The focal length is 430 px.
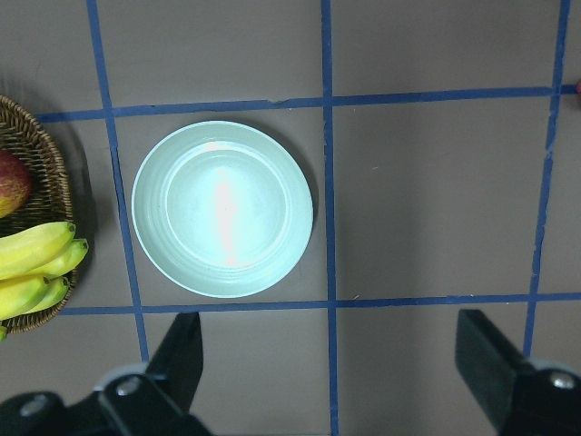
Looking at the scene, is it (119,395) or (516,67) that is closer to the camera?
(119,395)

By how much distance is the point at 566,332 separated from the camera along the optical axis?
1.695ft

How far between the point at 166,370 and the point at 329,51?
39.6 centimetres

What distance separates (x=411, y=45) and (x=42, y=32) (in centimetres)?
38.4

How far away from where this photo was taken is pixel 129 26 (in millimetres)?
438

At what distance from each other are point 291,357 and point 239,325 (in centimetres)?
7.8

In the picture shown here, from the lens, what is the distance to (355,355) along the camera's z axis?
0.532 meters

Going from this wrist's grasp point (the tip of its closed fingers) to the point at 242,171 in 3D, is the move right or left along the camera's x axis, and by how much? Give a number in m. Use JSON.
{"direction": "left", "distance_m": 0.072}

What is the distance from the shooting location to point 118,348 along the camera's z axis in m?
0.538

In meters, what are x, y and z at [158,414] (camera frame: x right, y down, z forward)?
(-0.028, 0.039, 0.085)

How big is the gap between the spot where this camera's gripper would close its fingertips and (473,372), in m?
0.052

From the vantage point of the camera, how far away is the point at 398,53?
43.7 centimetres

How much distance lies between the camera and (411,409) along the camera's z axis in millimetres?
551

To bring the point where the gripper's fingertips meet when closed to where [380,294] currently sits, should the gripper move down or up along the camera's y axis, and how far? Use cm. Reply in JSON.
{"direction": "down", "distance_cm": 5.5}

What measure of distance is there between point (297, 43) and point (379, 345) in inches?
14.37

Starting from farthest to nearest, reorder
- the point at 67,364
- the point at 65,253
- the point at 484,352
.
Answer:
the point at 67,364 → the point at 65,253 → the point at 484,352

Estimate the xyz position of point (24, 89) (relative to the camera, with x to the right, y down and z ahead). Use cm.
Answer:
(-29.6, -13.8, 45.7)

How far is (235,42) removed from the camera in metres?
0.439

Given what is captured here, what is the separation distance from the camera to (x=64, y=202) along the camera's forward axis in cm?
45.2

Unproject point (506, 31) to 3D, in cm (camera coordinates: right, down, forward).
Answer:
(21.1, -18.8, 42.9)

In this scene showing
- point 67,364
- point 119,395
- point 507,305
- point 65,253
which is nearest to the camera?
point 119,395

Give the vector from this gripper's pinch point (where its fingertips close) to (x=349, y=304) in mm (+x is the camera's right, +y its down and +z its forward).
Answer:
(52, 67, 354)

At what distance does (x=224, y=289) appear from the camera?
489mm

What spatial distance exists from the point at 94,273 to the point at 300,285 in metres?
0.247

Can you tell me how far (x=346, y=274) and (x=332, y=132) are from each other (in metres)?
0.167

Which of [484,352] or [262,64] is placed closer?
[484,352]
